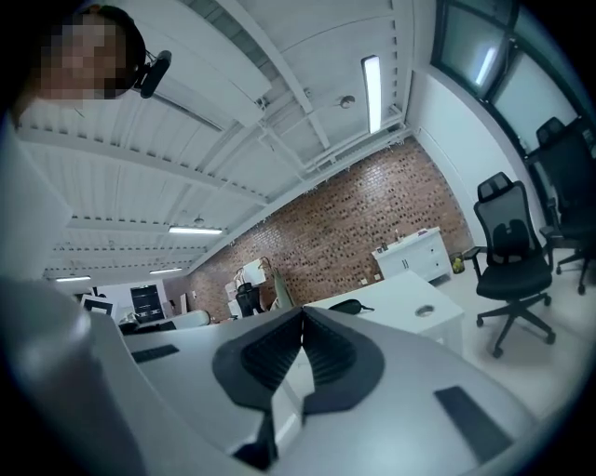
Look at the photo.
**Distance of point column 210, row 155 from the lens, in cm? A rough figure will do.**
163 cm

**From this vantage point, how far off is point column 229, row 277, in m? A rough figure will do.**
3.75 m

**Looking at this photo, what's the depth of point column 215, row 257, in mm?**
4079 mm

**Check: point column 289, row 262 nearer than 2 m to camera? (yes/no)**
No

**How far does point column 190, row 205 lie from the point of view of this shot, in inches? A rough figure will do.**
91 in

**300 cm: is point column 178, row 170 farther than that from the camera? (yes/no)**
No

